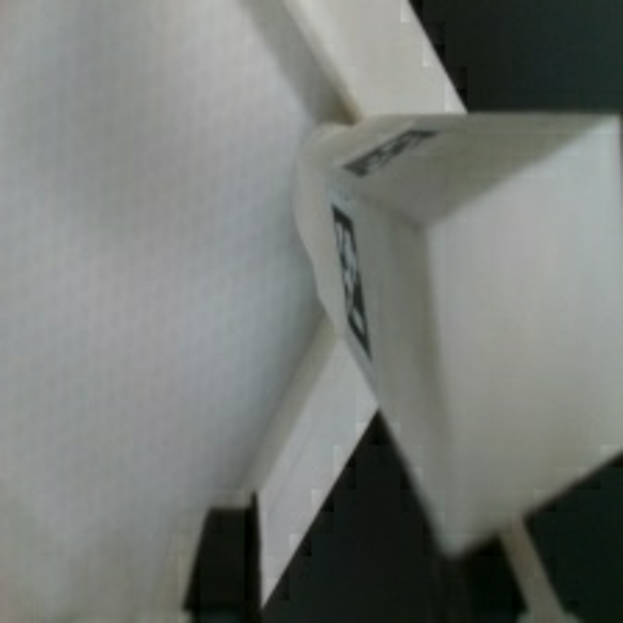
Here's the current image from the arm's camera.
Prompt: what depth is pixel <546, 260> at
Response: 6.7 centimeters

Prompt: What's the depth of pixel <223, 68> in this frame?
Response: 18.1 centimeters

Prompt: Quick one: pixel <73, 26> or pixel <571, 585>, which is farther out from the camera?
Response: Pixel <571, 585>

Prompt: Is pixel <151, 196> less than 30 centimeters away from where the picture was taken?
Response: Yes

Prompt: Estimate the camera's range to pixel <209, 48>.
Response: 17.9 centimeters

Prompt: the depth at pixel <301, 184>?
Response: 16.4 centimeters

Prompt: I'd like to know the distance between pixel <73, 26> and pixel <546, 260>.
Response: 17.9 centimeters

